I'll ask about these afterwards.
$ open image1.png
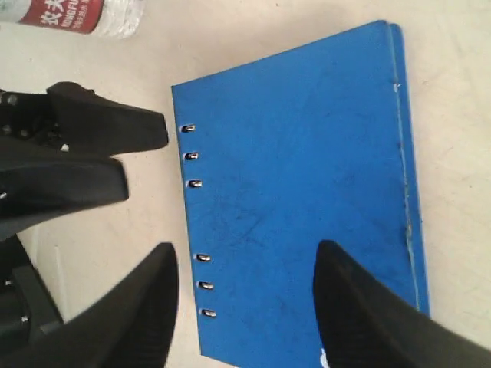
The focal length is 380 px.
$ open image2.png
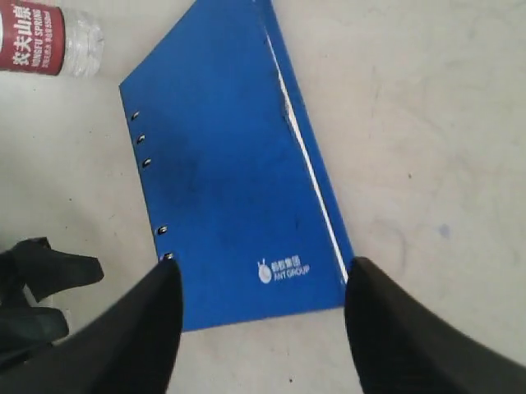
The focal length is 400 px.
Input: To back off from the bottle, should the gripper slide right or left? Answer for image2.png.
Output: right
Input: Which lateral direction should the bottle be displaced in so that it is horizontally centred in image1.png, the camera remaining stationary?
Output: right
